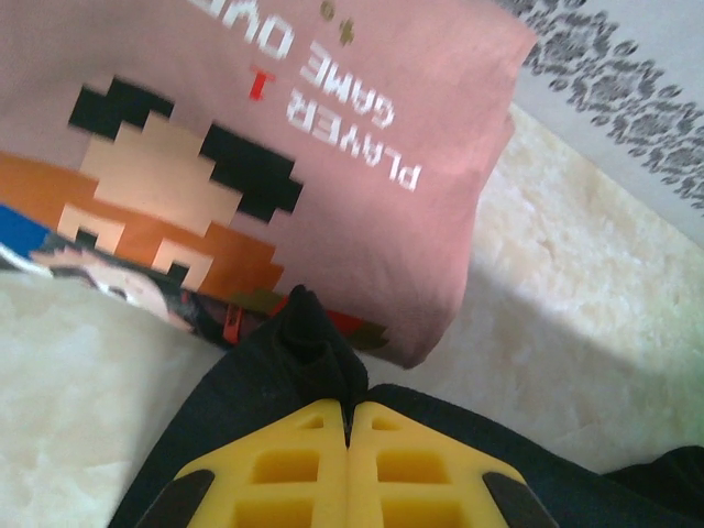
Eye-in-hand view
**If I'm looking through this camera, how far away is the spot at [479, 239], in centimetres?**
Around 36.7 cm.

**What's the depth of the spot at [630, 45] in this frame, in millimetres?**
Close to 313 mm.

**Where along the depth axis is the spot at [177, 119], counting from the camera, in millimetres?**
Somewhere near 146 mm.

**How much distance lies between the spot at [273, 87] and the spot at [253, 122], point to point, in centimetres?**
That's roughly 1.6 cm.

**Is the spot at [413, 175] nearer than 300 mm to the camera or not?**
Yes.

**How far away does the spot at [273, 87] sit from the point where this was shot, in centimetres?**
About 16.3 cm.

